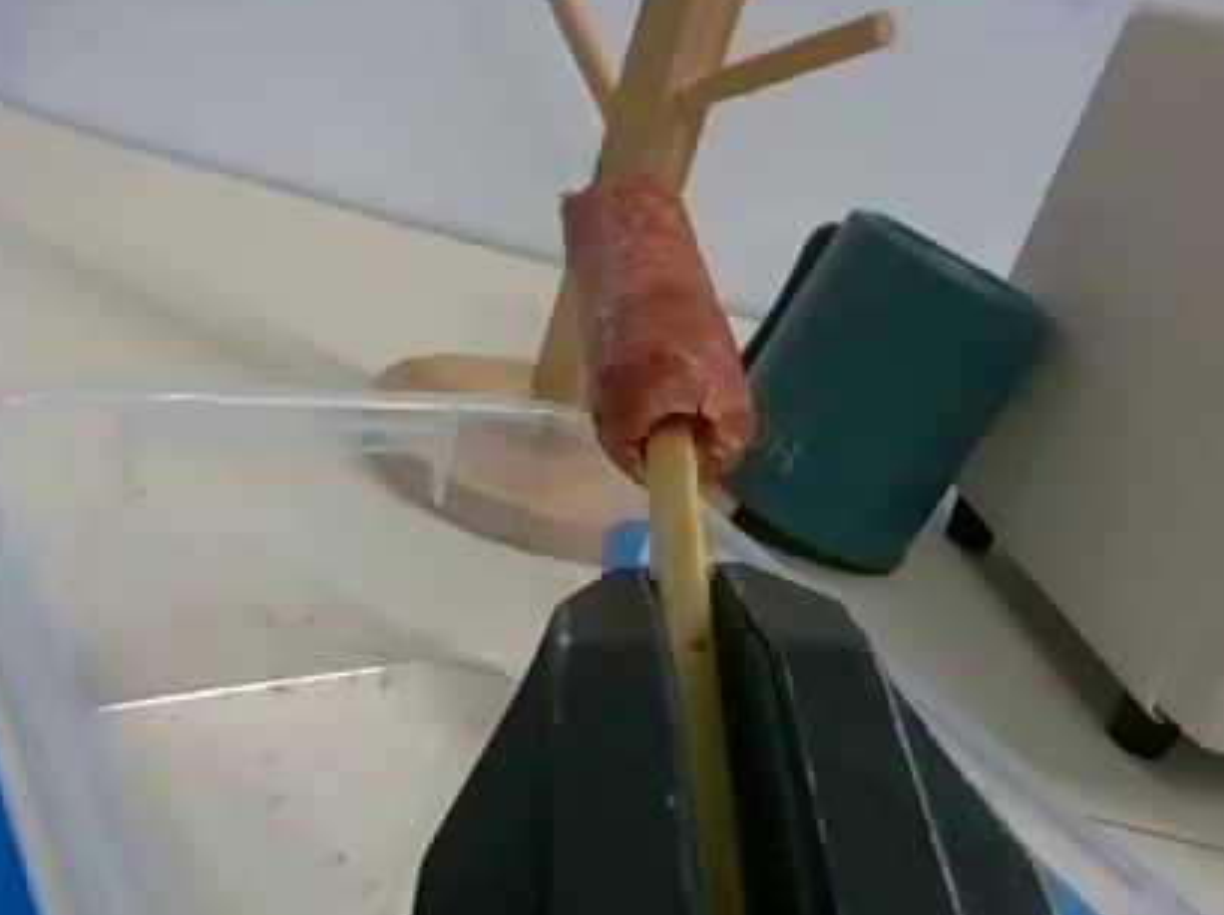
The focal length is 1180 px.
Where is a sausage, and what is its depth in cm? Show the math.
Location: (656, 339)
Edges: (586, 341), (724, 317)
Span in pixels = √((724 - 586)² + (341 - 317)²) = 140 px
Physical span ≈ 1.6 cm
Depth = focal length × physical span / span in pixels = 1180 × 1.6 / 140 = 13.5 cm
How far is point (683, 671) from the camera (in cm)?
8.5
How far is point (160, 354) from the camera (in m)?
0.400
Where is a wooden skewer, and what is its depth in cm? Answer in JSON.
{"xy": [872, 31], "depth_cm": 28.1}
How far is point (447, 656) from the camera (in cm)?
28.4
